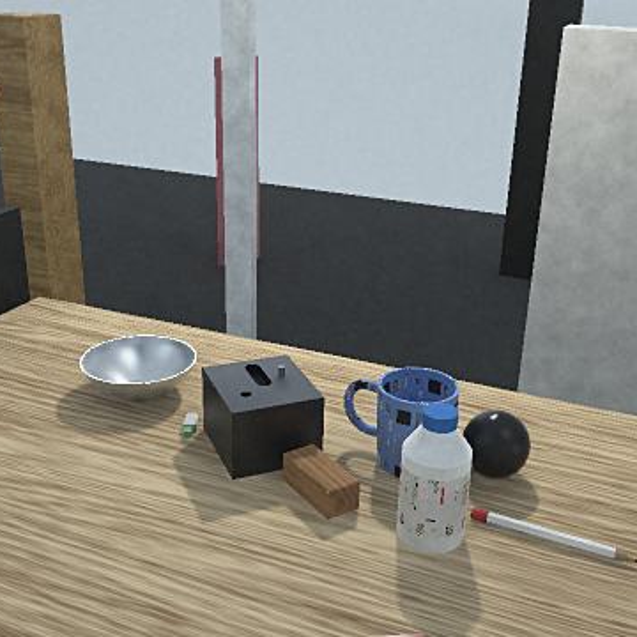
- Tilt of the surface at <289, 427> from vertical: 0 deg
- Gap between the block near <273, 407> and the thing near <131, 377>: 2.0 in
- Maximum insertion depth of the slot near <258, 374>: 0.4 in
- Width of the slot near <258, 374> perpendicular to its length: 0.6 in
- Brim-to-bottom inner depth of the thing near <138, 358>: 1.6 in
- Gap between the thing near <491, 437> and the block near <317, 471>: 4.6 in
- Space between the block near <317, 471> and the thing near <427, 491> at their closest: 1.6 in
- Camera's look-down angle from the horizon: 22 deg
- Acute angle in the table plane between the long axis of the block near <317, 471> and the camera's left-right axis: 56 deg
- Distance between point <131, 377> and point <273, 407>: 10.5 in
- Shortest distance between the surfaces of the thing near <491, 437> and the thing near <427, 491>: 2.3 in
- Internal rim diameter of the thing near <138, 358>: 5.0 in
